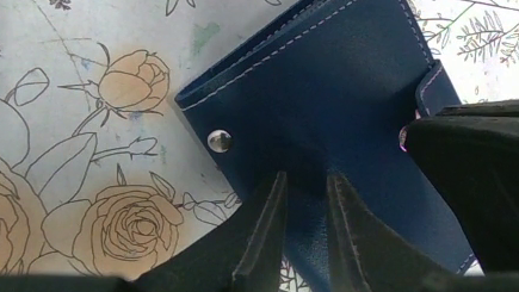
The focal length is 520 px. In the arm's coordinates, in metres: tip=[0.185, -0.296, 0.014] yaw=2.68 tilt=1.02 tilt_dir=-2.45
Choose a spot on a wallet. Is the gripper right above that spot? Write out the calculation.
Wallet: at (302, 107)
Going straight down, the gripper lands at: (306, 184)
Offset right in the picture ≈ -0.002 m
Offset up in the picture ≈ 0.021 m
Picture right, in the arm's axes = (cos(yaw), sin(yaw)) = (cos(2.68), sin(2.68)) = (-0.895, 0.445)
Picture up, in the arm's axes = (-sin(yaw), cos(yaw)) = (-0.445, -0.895)
Move = offset right · picture right + offset up · picture up = -0.002 · (-0.895, 0.445) + 0.021 · (-0.445, -0.895) = (-0.008, -0.020) m
Target = tip + move = (0.185, -0.296) + (-0.008, -0.020) = (0.177, -0.316) m
Distance to move = √((-0.008)² + (-0.020)²) = 0.022 m
Lined up (within 0.02 m)? 0.022 ≥ 0.02, so no
